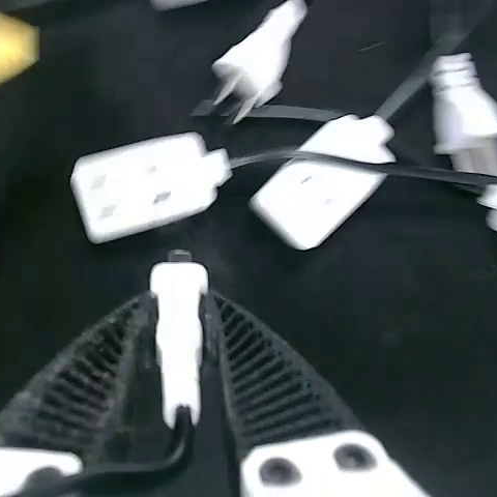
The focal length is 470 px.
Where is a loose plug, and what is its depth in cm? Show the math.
Pixel: (261, 57)
Edges: (246, 37), (282, 76)
Size in the image = sqrt((282 - 246)^2 + (76 - 37)^2) = 53 px
Real size ≈ 2.1 cm
Distance from the camera = focal length * real size / size in the image = 470 * 2.1 / 53 = 18.6 cm
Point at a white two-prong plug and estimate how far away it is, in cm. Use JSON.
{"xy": [180, 353], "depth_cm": 11.9}
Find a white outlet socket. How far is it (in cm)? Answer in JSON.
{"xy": [144, 186], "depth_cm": 17.9}
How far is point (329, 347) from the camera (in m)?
0.204
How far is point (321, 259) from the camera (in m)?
0.202
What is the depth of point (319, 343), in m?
0.203
